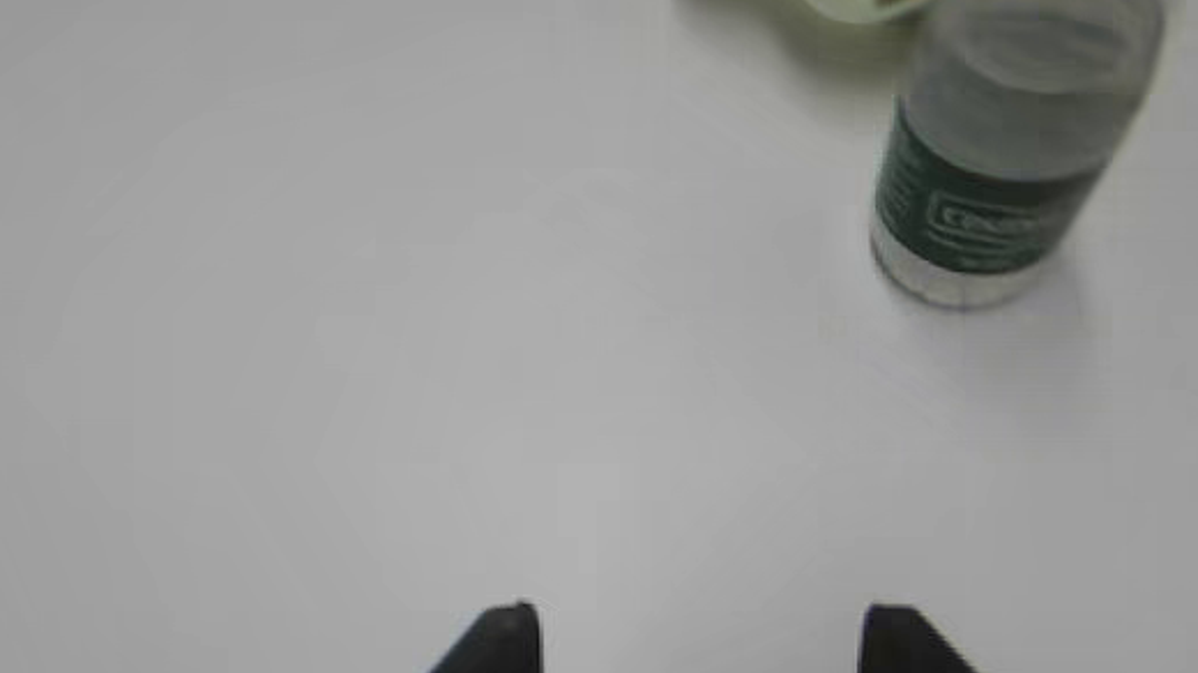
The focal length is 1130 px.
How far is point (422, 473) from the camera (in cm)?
35.5
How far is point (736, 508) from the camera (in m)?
0.35
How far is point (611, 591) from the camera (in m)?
0.34
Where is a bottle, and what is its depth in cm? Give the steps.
Location: (1030, 70)
Endpoints: (930, 19), (1128, 126)
Span in pixels = √((1128 - 930)² + (126 - 19)²) = 225 px
Real span ≈ 5.9 cm
Depth = focal length × real span / span in pixels = 1130 × 5.9 / 225 = 29.6 cm
